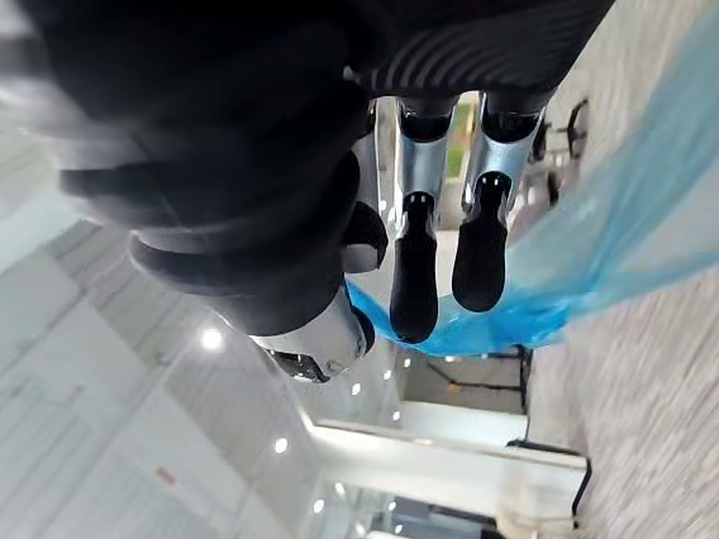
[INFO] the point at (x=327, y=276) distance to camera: 9.2 centimetres
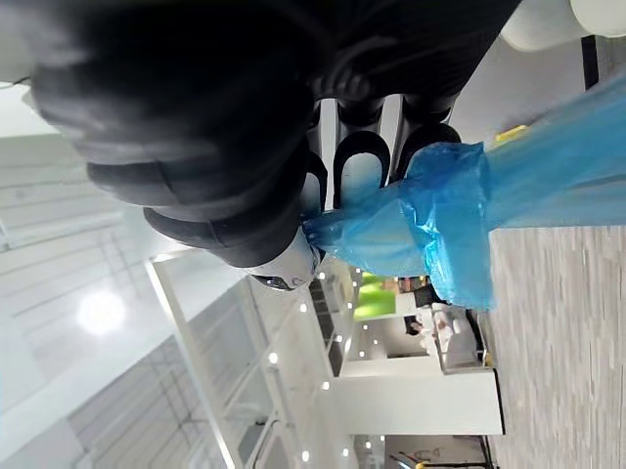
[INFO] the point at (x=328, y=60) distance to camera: 6.8 centimetres
